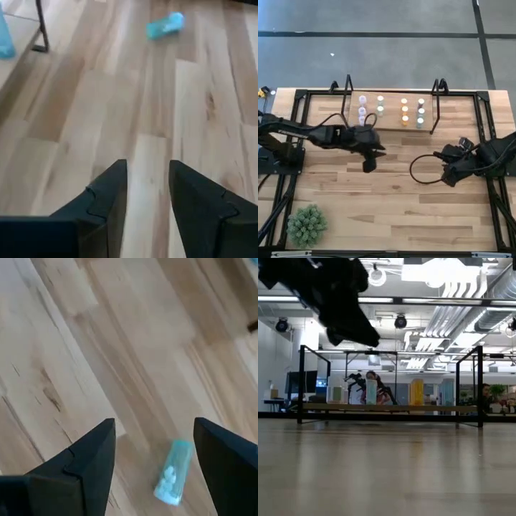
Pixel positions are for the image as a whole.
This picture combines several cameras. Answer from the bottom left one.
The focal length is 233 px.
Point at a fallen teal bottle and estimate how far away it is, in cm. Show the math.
Pixel: (173, 480)
Edges: (166, 502), (182, 440)
Apparent size = √((182 − 166)² + (502 − 440)²) = 64 px
True size ≈ 6.8 cm
Distance = focal length × true size / apparent size = 233 × 6.8 / 64 = 24.8 cm
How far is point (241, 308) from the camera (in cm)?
29.0
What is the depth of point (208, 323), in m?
0.283
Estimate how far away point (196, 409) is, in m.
0.270
